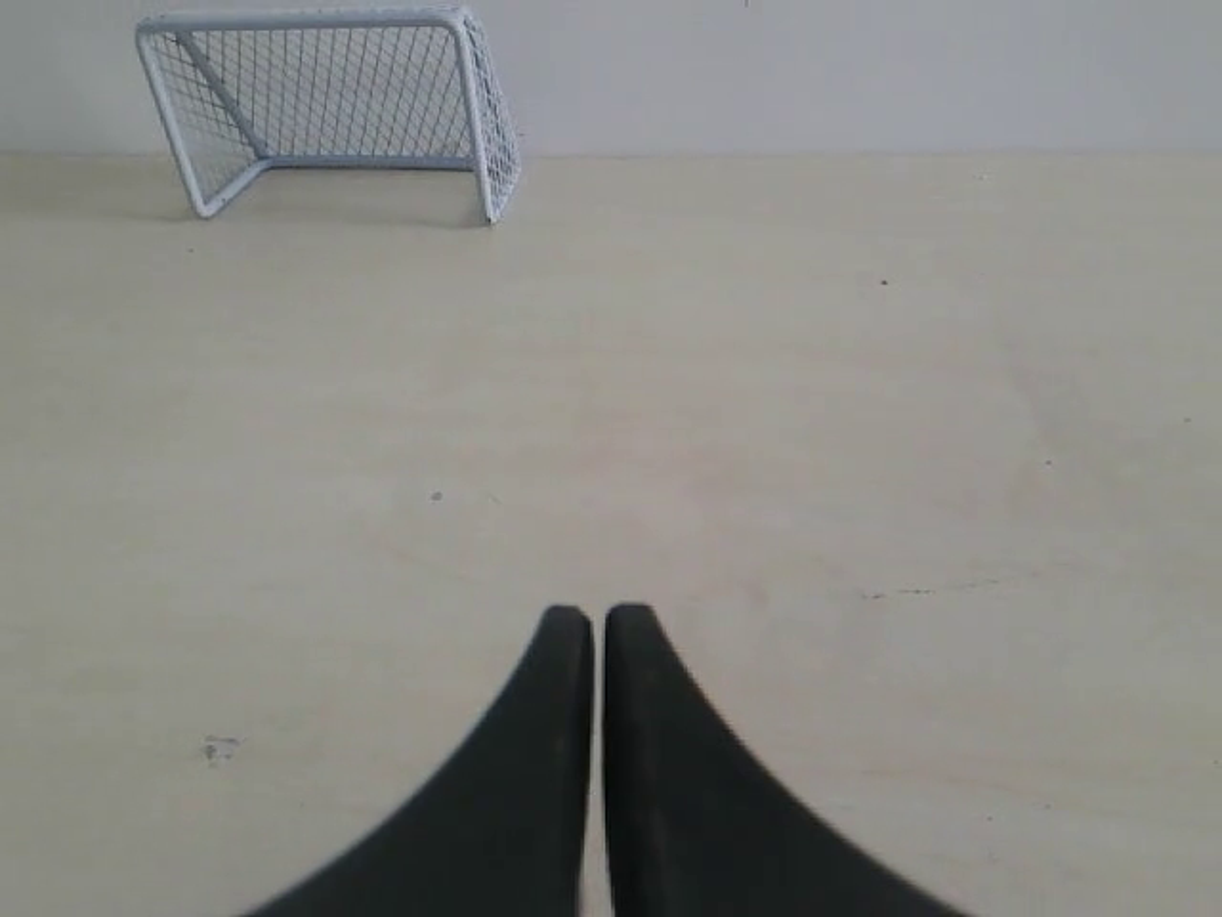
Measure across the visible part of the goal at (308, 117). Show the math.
Physical span ≈ 21.3 cm
Edges: (162, 120), (508, 113)
Apparent span = √((508 - 162)² + (120 - 113)²) = 346 px
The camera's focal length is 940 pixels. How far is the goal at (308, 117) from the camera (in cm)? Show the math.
Depth = focal length · physical span / apparent span = 940 · 21.3 / 346 = 57.9 cm
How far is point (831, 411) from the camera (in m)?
0.426
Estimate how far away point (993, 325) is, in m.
0.473
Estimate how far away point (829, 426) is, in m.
0.417
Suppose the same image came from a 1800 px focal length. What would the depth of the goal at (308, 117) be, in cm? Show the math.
Depth = focal length · physical span / apparent span = 1800 · 21.3 / 346 = 110.8 cm
